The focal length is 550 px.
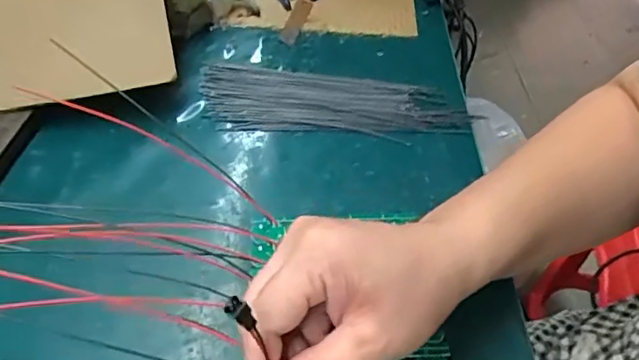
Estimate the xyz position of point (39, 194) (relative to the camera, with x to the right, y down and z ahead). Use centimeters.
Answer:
(-19.7, 1.0, 38.8)

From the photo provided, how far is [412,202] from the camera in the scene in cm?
38.9

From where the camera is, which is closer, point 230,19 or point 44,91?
point 44,91

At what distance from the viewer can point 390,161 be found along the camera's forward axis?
42.1 centimetres

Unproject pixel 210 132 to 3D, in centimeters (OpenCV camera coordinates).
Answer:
(-8.8, -3.9, 44.7)

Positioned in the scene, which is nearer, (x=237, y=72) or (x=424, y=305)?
(x=424, y=305)

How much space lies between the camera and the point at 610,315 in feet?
1.352

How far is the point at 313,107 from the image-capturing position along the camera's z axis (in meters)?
0.465

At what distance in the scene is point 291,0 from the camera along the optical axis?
604 millimetres

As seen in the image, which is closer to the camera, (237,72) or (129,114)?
(129,114)

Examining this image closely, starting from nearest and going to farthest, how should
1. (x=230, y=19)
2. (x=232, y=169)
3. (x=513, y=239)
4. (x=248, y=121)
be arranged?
1. (x=513, y=239)
2. (x=232, y=169)
3. (x=248, y=121)
4. (x=230, y=19)

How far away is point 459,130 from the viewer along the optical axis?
1.480 feet

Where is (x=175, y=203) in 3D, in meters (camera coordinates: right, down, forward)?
(-0.101, 0.016, 0.386)

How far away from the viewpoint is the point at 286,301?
24.0cm

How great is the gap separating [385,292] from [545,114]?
6.425 feet

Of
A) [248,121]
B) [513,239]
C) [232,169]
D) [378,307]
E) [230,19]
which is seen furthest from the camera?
[230,19]

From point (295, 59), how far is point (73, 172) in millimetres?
228

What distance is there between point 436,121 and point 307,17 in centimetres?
20.9

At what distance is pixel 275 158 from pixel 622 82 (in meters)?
0.252

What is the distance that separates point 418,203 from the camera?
1.276 feet

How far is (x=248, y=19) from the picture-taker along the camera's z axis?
1.910ft

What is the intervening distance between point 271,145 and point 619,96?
249 mm

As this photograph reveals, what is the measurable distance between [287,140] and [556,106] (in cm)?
186.6
